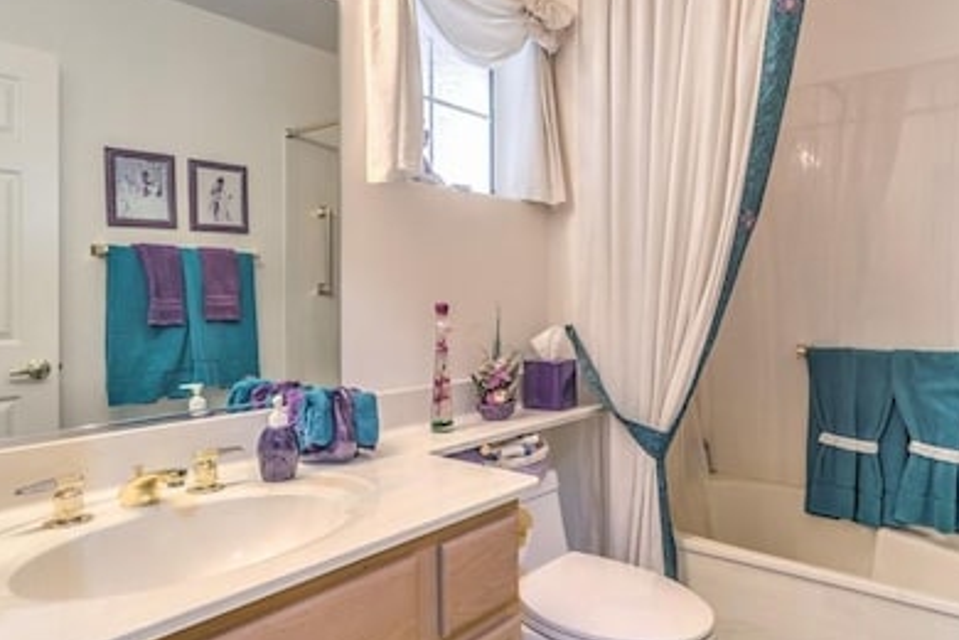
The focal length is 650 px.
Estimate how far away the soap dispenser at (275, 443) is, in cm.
121.9
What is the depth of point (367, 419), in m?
1.364
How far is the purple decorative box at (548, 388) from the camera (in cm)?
194.6
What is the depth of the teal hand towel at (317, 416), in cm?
129.1
